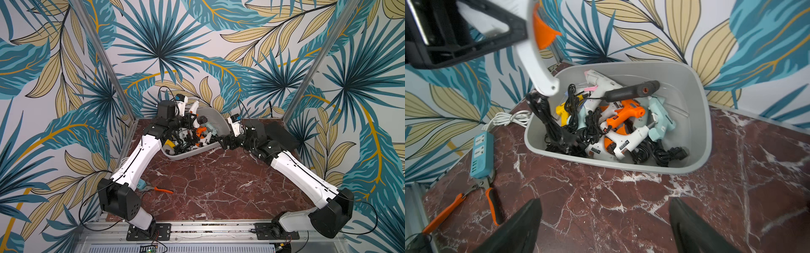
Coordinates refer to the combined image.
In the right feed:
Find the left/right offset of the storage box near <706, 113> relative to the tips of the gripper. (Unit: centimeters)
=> right by 22.7 cm
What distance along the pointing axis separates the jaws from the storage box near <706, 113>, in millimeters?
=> 236 mm
